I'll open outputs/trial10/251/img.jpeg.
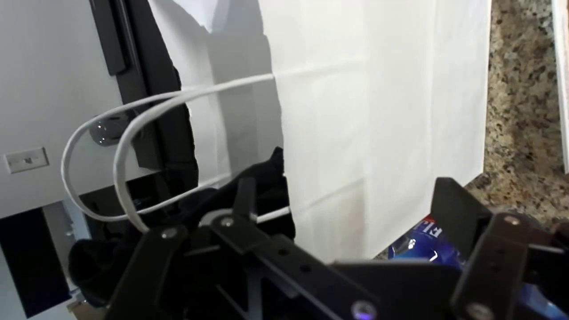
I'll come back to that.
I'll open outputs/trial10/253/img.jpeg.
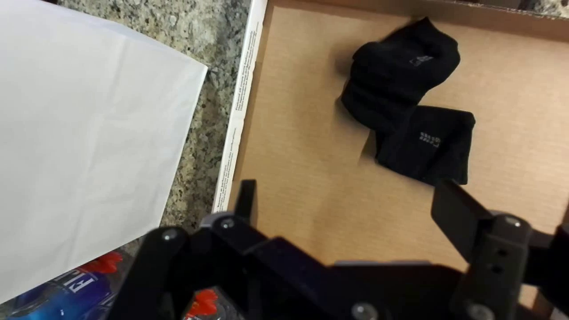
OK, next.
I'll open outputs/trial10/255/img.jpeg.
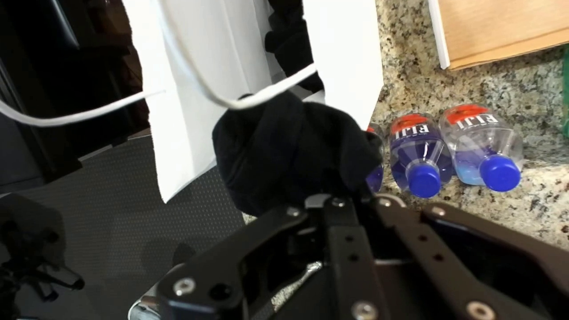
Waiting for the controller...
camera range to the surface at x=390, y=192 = 0.413 m.
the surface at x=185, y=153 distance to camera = 0.225 m.
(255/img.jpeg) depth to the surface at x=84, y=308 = 2.467 m.
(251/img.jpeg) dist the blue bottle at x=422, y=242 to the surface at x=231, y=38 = 0.301 m.
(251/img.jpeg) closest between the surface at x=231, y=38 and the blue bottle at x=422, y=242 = The surface at x=231, y=38.
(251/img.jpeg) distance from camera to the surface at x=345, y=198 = 0.231 m.
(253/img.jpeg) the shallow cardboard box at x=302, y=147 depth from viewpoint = 0.399 m.
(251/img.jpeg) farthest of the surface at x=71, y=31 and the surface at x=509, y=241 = The surface at x=71, y=31.
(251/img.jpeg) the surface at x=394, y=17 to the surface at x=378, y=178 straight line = 0.124 m.
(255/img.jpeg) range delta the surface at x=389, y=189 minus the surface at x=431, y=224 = 0.292 m.
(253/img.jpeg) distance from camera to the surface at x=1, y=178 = 0.221 m.
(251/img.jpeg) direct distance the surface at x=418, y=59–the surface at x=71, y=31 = 1.469 m.
